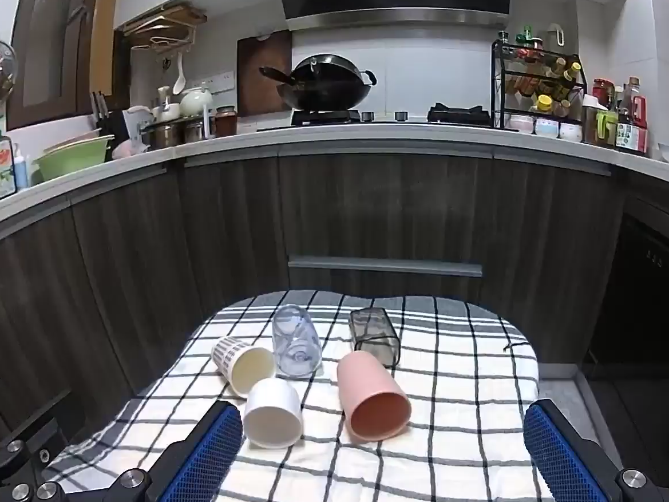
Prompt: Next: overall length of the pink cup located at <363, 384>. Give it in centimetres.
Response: Approx. 11.4 centimetres.

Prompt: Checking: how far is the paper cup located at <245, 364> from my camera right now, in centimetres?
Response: Approx. 43.7 centimetres.

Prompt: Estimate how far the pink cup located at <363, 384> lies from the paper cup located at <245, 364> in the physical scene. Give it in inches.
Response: Approx. 6.6 inches.

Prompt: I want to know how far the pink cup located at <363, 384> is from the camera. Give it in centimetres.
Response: Approx. 38.6 centimetres.

